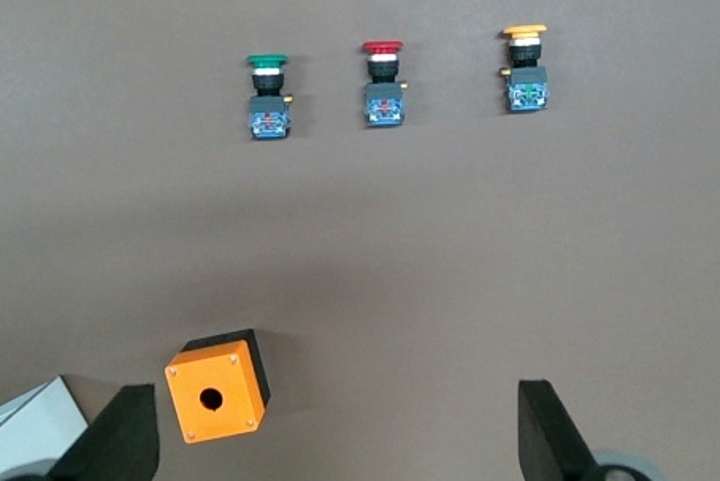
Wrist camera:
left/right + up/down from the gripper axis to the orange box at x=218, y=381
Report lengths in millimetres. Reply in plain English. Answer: Move 132mm left and 180mm down.
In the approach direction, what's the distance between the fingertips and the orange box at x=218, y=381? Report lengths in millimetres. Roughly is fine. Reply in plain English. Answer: 381mm ahead.
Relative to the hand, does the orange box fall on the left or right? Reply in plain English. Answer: From what I can see, left.
